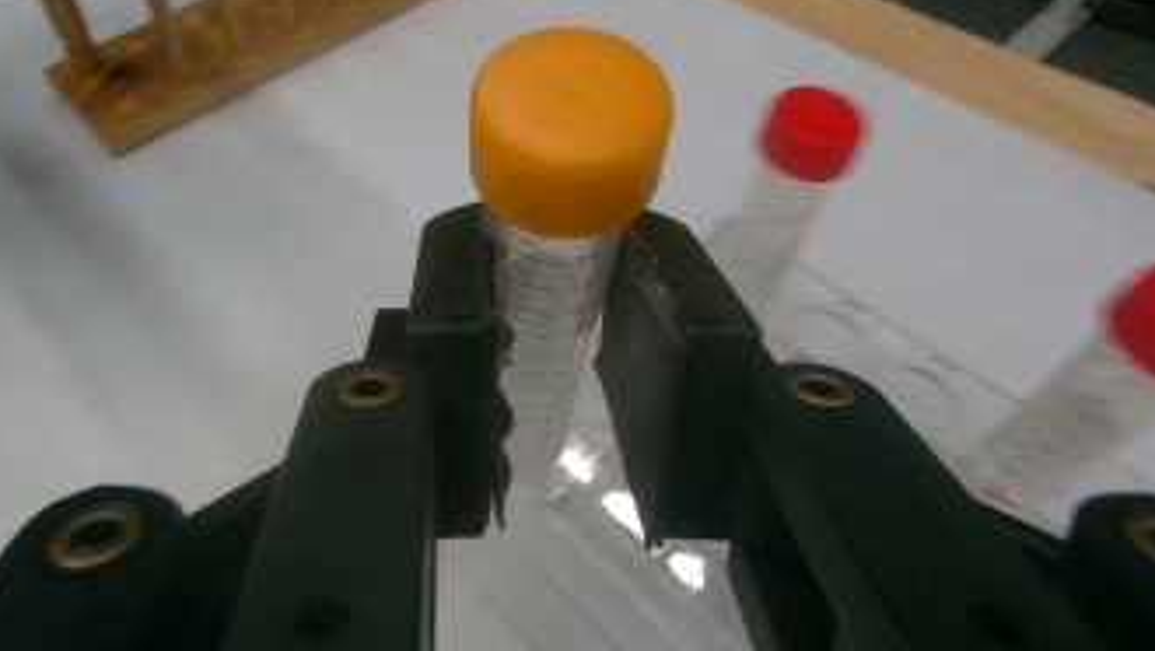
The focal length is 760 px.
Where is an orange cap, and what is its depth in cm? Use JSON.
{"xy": [572, 96], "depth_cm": 6.4}
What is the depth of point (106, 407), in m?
0.26
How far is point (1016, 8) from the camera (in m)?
1.52
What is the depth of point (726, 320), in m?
0.07
